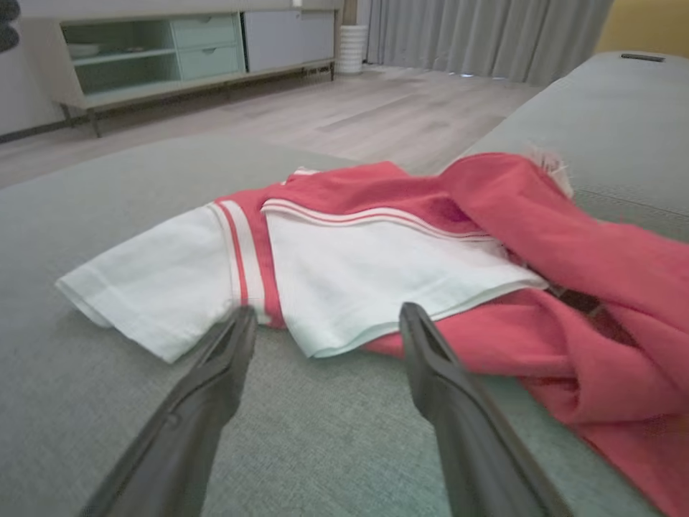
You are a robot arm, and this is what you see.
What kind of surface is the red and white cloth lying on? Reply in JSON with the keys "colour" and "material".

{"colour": "grey-green", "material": "fabric"}

Can you measure point [57, 329] to the sideboard seen at [149, 57]? I need it in millimeters. Roughly is fine.

2213

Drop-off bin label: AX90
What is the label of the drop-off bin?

The drop-off bin's label is AX90.

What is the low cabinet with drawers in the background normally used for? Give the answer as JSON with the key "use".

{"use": "storing and displaying household items"}

Work out how far the sideboard seen at [149, 57] is from the camera's viewpoint. I need it in millimeters. Roughly is fine.

1889

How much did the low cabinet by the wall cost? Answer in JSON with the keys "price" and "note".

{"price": null, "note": "The price can't be told from the photo."}

